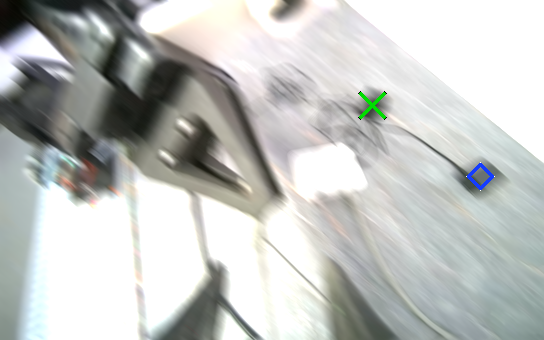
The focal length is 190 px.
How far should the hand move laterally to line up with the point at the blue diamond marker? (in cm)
34.0 cm to the right

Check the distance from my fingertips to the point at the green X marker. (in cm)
37.2 cm

